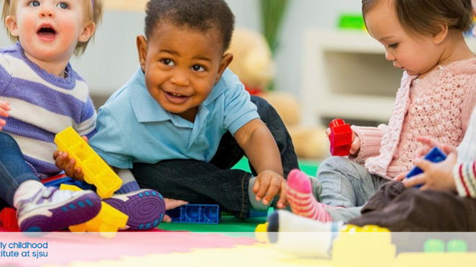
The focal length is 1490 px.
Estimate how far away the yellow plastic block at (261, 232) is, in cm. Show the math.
Edges: (261, 223), (261, 242)
True size ~ 2.9 cm
Apparent size = 242 - 223 = 19 px
Distance = focal length * true size / apparent size = 1490 * 2.9 / 19 = 227.4 cm
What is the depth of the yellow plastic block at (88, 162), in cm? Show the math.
Edges: (58, 132), (115, 192)
True size ~ 12.9 cm
Apparent size = sqrt((115 - 58)**2 + (192 - 132)**2) = 83 px
Distance = focal length * true size / apparent size = 1490 * 12.9 / 83 = 231.6 cm
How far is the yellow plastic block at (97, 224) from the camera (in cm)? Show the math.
Edges: (60, 188), (126, 224)
True size ~ 11.5 cm
Apparent size = sqrt((126 - 60)**2 + (224 - 188)**2) = 75 px
Distance = focal length * true size / apparent size = 1490 * 11.5 / 75 = 228.5 cm
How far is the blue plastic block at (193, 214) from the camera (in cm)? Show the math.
Edges: (165, 213), (220, 214)
True size ~ 9.1 cm
Apparent size = sqrt((220 - 165)**2 + (214 - 213)**2) = 55 px
Distance = focal length * true size / apparent size = 1490 * 9.1 / 55 = 246.5 cm
